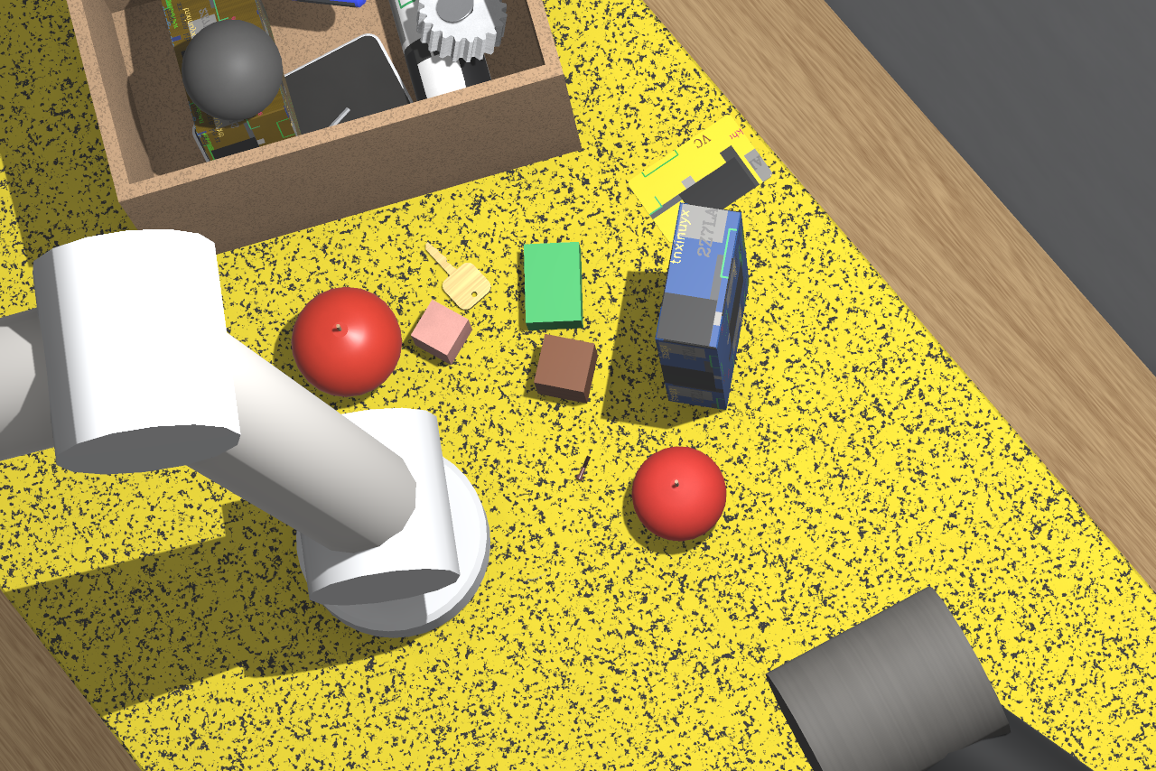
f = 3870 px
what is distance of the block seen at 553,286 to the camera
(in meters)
2.63 m
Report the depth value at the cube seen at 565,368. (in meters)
2.60 m
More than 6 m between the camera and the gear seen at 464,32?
No
